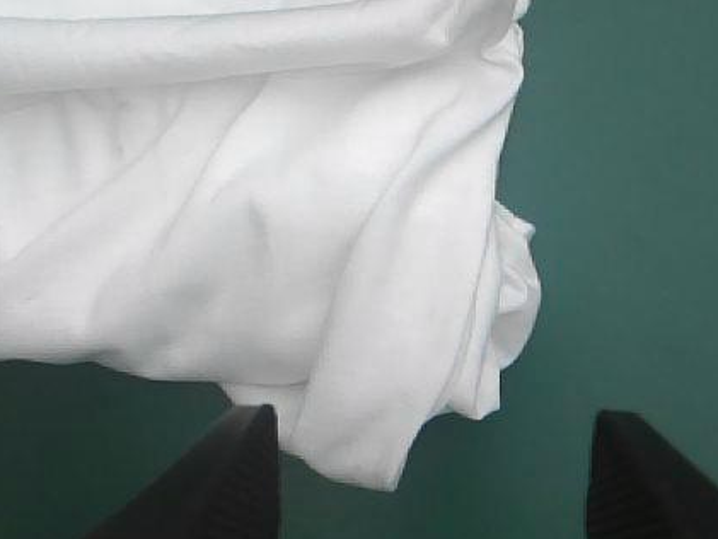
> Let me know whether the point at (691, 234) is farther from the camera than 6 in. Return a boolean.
True
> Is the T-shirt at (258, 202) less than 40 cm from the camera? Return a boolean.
True
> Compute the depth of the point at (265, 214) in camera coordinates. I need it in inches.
10 in.
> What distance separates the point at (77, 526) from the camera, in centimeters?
32 cm.
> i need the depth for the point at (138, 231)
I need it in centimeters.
26 cm.
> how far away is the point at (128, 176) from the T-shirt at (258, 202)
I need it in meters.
0.04 m.
